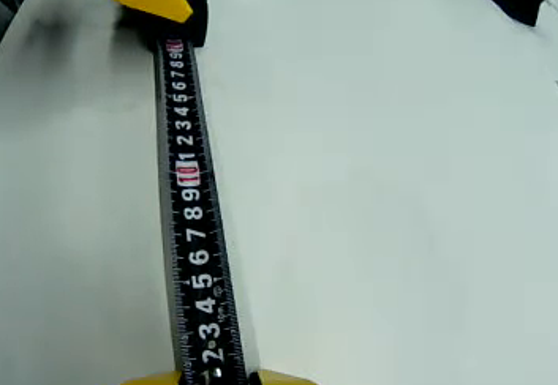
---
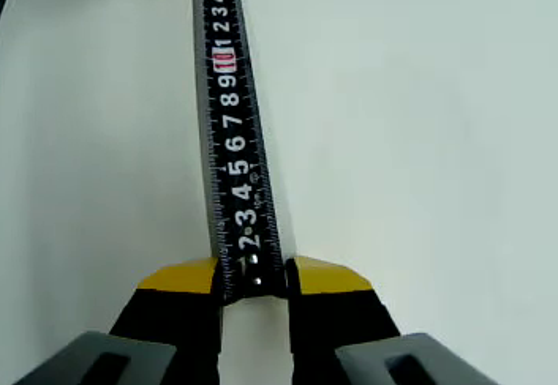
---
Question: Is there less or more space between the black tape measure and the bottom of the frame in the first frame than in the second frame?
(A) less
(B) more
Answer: (A) less

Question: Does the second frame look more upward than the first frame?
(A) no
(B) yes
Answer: (A) no

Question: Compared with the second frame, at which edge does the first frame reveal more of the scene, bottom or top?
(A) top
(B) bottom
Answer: (A) top

